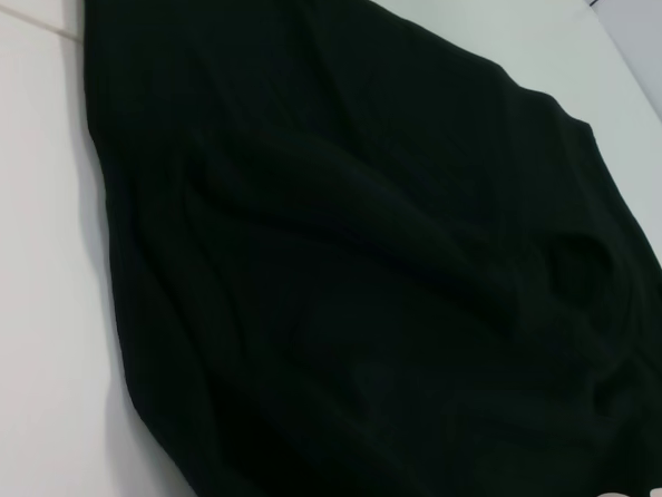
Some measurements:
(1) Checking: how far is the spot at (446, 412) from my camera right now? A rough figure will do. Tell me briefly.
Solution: The spot at (446, 412) sits about 29 cm away.
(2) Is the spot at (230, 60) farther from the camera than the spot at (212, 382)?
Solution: Yes
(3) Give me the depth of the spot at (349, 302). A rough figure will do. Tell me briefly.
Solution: Roughly 29 cm from the viewpoint.
